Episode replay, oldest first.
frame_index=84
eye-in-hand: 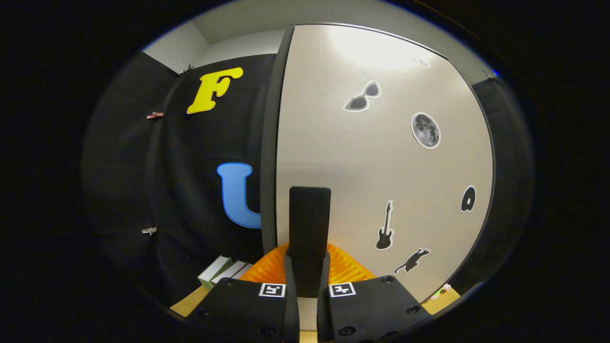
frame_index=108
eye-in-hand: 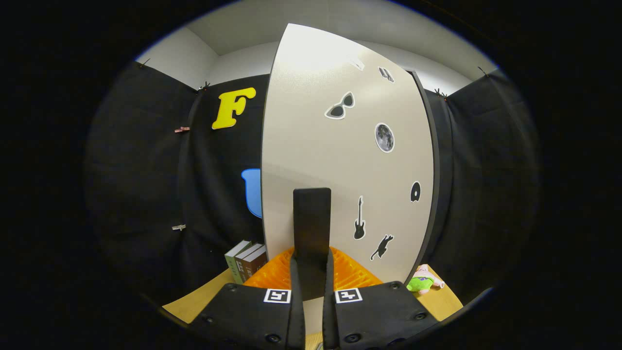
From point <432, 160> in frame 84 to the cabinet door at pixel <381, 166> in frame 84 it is 6.7 centimetres.
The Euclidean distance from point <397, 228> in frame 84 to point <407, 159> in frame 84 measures 8.3 centimetres.
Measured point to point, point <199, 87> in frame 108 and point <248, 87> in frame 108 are 57.1 centimetres apart.
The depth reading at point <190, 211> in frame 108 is 77.6 centimetres.
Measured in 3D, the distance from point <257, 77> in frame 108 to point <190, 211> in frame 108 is 106.6 centimetres.
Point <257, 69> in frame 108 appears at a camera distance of 79.0 centimetres.
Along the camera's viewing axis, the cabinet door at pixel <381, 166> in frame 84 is 13.5 centimetres out.
